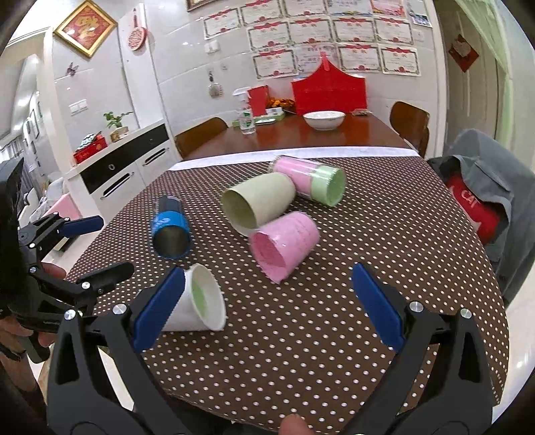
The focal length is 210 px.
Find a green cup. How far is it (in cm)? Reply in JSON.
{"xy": [257, 202], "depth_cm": 28.0}
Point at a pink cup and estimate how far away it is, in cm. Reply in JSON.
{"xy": [284, 244], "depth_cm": 22.0}
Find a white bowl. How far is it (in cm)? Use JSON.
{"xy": [323, 119], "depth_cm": 70.1}
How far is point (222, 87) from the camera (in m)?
1.253
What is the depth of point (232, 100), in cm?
129.8
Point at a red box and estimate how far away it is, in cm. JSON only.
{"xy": [329, 94], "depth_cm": 95.8}
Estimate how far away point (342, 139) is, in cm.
62.9
